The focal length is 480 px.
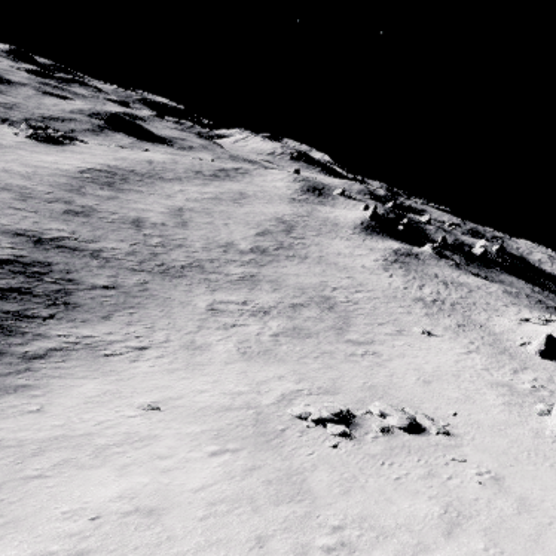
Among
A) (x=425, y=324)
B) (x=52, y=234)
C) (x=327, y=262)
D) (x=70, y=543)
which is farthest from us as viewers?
(x=327, y=262)

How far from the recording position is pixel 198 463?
621 inches

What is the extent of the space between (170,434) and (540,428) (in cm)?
1729

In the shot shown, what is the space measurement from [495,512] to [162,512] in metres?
9.81

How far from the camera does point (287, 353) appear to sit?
3159cm

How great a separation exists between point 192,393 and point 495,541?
14.0 m

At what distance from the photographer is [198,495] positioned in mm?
13821

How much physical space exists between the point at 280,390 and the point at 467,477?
10.2 m

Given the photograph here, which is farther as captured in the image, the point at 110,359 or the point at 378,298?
the point at 378,298

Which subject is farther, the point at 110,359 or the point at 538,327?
the point at 538,327

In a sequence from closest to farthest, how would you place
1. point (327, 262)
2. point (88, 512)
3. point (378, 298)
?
point (88, 512) < point (378, 298) < point (327, 262)

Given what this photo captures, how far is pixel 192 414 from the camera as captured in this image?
19910 millimetres

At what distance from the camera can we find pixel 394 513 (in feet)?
44.9

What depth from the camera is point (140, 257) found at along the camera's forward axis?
46.2 metres

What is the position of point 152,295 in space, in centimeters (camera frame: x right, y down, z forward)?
(-980, 145, 3761)

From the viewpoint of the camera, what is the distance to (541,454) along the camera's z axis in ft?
63.1

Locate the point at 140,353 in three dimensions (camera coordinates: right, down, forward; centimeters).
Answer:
(-766, 428, 2683)

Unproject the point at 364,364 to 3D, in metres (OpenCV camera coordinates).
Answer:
(5.78, 5.82, 31.16)

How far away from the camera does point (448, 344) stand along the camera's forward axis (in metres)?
42.2

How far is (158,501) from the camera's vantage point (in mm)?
13326

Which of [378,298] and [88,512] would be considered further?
[378,298]

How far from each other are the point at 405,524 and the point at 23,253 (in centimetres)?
3315

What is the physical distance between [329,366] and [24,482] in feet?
63.0
